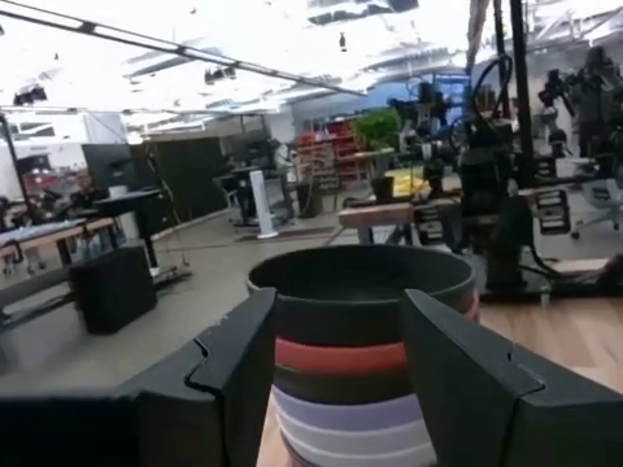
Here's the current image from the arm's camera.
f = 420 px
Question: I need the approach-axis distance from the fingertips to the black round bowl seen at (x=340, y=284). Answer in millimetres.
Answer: ~207 mm

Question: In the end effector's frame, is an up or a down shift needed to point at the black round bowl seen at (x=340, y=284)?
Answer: down

